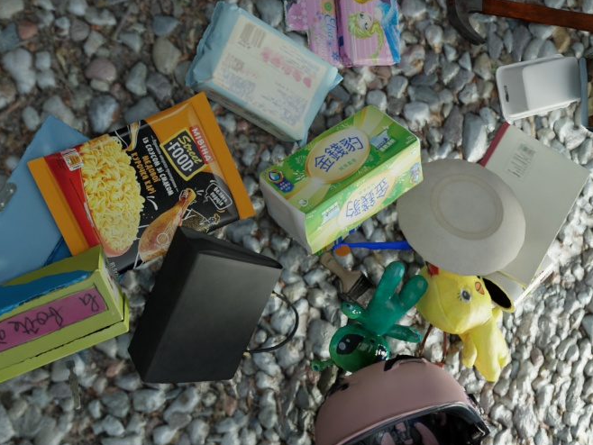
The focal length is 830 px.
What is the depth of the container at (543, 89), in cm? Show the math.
Edges: (498, 94), (580, 79)
Actual size across the view ≈ 12.3 cm
Size in pixels = √((580 - 498)² + (94 - 79)²) = 83 px
Depth = focal length · actual size / size in pixels = 830 · 12.3 / 83 = 123.0 cm
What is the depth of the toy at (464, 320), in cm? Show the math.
Edges: (425, 267), (508, 363)
Actual size across the view ≈ 18.0 cm
Size in pixels = √((508 - 425)² + (363 - 267)²) = 127 px
Depth = focal length · actual size / size in pixels = 830 · 18.0 / 127 = 117.6 cm
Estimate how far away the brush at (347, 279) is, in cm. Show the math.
Edges: (319, 259), (372, 296)
Actual size across the view ≈ 8.9 cm
Size in pixels = √((372 - 319)² + (296 - 259)²) = 65 px
Depth = focal length · actual size / size in pixels = 830 · 8.9 / 65 = 113.6 cm
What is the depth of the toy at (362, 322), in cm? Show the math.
Edges: (314, 370), (426, 280)
Actual size across the view ≈ 19.5 cm
Size in pixels = √((426 - 314)² + (370 - 280)²) = 144 px
Depth = focal length · actual size / size in pixels = 830 · 19.5 / 144 = 112.4 cm
